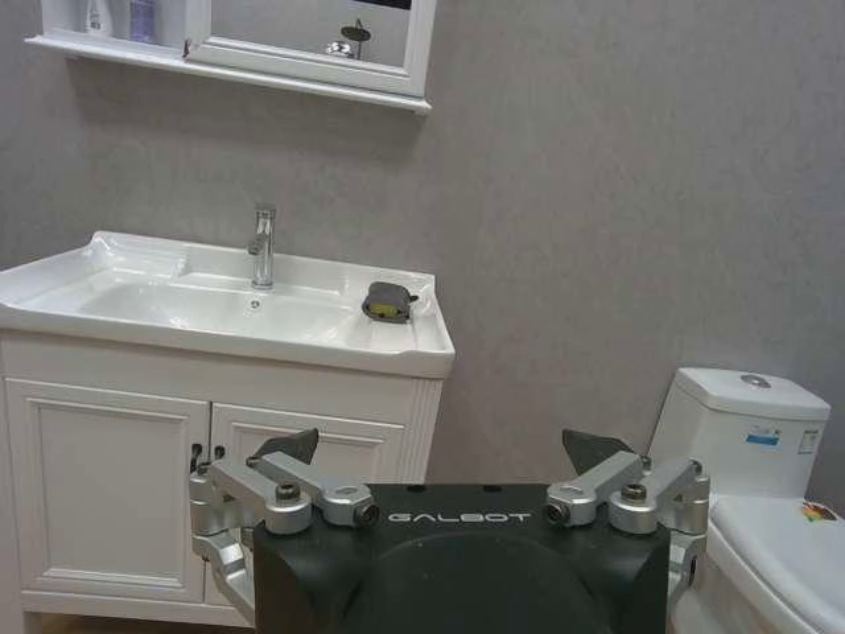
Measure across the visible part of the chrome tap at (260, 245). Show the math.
Actual size ≈ 19.9 cm
Edges: (259, 289), (262, 204)
Size in the image = √((262 - 259)² + (289 - 204)²) = 85 px
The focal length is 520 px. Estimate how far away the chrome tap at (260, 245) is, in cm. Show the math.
Distance from the camera = focal length × actual size / size in the image = 520 × 19.9 / 85 = 121.7 cm
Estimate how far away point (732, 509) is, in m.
1.207
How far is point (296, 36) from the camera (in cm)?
105.2
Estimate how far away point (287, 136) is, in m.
1.185
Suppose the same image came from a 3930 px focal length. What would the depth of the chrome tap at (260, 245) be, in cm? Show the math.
Distance from the camera = focal length × actual size / size in the image = 3930 × 19.9 / 85 = 920.1 cm
